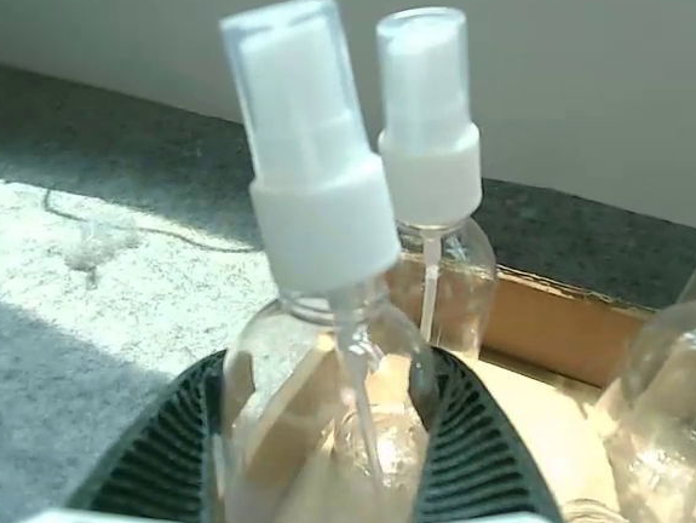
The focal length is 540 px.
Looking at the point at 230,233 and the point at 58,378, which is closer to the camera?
the point at 58,378

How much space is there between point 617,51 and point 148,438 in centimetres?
28.5

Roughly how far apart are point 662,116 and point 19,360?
32.3 cm

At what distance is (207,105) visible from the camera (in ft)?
1.337

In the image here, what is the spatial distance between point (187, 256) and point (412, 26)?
200 mm

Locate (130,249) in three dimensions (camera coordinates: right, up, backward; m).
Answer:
(-0.111, 0.006, -0.278)

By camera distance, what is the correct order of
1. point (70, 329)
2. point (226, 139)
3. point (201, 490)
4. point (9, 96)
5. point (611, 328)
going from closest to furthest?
point (201, 490) → point (611, 328) → point (70, 329) → point (226, 139) → point (9, 96)

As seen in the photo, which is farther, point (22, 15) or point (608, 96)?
point (22, 15)

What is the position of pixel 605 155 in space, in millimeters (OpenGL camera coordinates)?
(145, 60, -307)

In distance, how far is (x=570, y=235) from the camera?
298mm

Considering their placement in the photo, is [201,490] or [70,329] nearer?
[201,490]

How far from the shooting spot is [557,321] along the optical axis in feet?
0.689

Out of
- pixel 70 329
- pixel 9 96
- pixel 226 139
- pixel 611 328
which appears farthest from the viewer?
pixel 9 96

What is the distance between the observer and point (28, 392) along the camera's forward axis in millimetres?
207

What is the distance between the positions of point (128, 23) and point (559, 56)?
0.978 ft

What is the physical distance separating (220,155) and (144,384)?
187 millimetres

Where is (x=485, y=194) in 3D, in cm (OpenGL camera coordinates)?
(8.3, 4.1, -33.0)

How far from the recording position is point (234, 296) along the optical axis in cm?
25.3

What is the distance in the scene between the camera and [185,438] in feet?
0.310

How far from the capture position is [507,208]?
317mm

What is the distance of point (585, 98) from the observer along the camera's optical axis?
0.295 m

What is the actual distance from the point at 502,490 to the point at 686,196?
0.282m

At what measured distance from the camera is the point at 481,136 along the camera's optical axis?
33.1 cm
